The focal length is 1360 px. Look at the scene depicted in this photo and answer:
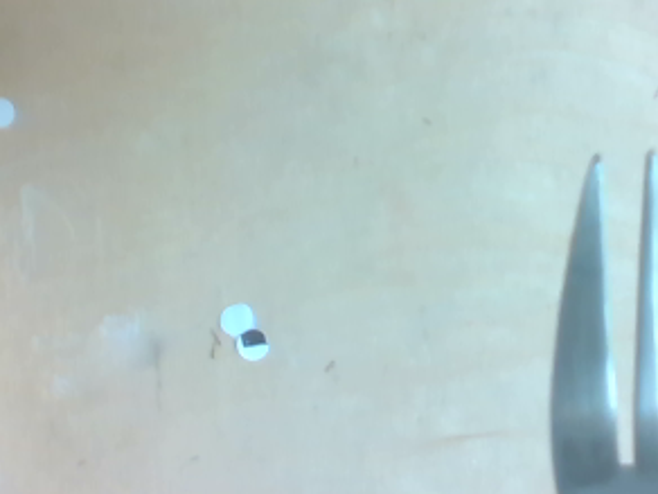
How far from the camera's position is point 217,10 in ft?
1.175

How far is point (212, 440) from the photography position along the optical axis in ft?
1.154

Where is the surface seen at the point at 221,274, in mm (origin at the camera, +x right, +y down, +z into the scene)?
(-28, 7, 354)

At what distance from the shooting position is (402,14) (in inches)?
13.89

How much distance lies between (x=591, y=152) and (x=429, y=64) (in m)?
0.048

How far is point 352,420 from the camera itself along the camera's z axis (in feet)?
1.143

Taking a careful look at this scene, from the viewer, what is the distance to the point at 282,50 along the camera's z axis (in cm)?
35.6

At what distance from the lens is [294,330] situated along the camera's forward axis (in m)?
0.352

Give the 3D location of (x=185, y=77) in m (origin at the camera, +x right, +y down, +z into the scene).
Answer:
(-0.037, -0.044, 0.358)

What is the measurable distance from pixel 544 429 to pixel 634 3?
111 millimetres

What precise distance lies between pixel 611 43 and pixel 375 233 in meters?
0.078

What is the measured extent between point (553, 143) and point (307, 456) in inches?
4.00

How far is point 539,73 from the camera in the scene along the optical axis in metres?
0.348

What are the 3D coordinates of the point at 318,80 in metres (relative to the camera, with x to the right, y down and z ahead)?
(-0.003, -0.043, 0.354)

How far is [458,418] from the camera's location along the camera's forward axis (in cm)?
34.6

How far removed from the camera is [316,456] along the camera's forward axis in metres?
0.349

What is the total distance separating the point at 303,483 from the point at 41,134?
0.113 metres

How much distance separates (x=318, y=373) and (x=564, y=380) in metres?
0.062
